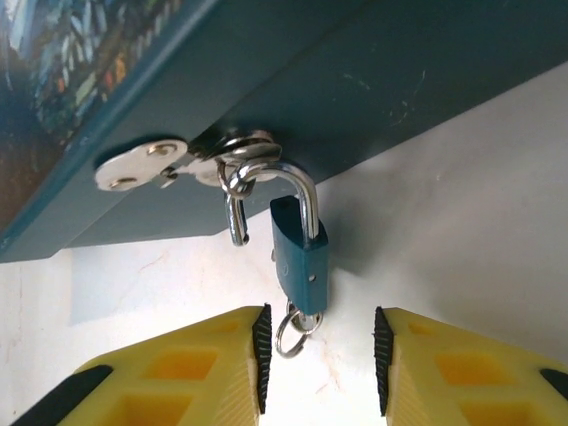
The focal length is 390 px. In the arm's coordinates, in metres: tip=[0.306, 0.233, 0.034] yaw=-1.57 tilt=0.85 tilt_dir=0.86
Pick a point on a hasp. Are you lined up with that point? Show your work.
Hasp: pixel (151, 165)
Where the gripper would land if lowered vertically: (376, 308)
Offset right in the picture ~ -0.006 m
Offset up in the picture ~ 0.036 m
Picture right, in the arm's axes = (cos(yaw), sin(yaw)) = (cos(-1.57), sin(-1.57)) = (0.001, -1.000)
Picture up, in the arm's axes = (-sin(yaw), cos(yaw)) = (1.000, 0.001)
Move = offset right * picture right + offset up * picture up = -0.006 * (0.001, -1.000) + 0.036 * (1.000, 0.001) = (0.036, 0.006) m
New position = tip + move = (0.306, 0.233) + (0.036, 0.006) = (0.342, 0.239) m
Distance to move = sqrt(0.036**2 + 0.006**2) = 0.036 m
Lined up (within 0.02 m)? 0.036 >= 0.02, so no
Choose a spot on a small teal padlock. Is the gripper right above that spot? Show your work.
Small teal padlock: pixel (302, 264)
Where the gripper would land if lowered vertically: (376, 308)
Offset right in the picture ~ -0.007 m
Offset up in the picture ~ 0.014 m
Picture right, in the arm's axes = (cos(yaw), sin(yaw)) = (cos(-1.57), sin(-1.57)) = (0.001, -1.000)
Picture up, in the arm's axes = (-sin(yaw), cos(yaw)) = (1.000, 0.001)
Move = offset right * picture right + offset up * picture up = -0.007 * (0.001, -1.000) + 0.014 * (1.000, 0.001) = (0.014, 0.007) m
New position = tip + move = (0.306, 0.233) + (0.014, 0.007) = (0.320, 0.240) m
Distance to move = sqrt(0.014**2 + 0.007**2) = 0.016 m
Lined up (within 0.02 m)? 0.016 < 0.02, so yes
